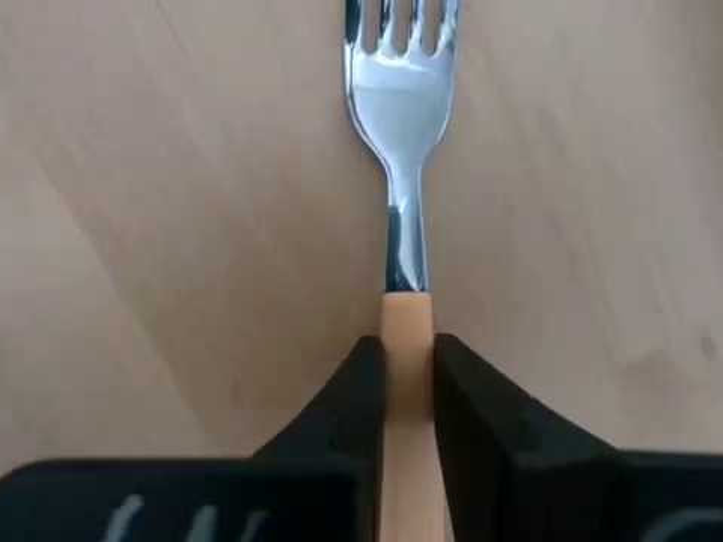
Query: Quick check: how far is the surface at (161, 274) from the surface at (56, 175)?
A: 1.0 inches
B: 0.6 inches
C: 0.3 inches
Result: A
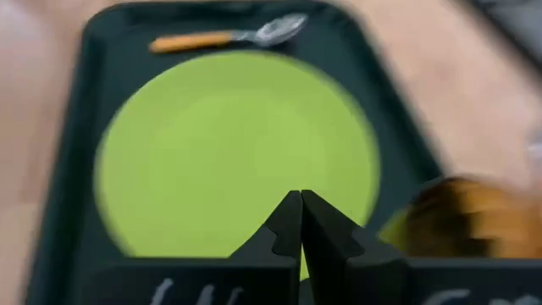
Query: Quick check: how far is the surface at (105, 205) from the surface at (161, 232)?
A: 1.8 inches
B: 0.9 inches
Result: A
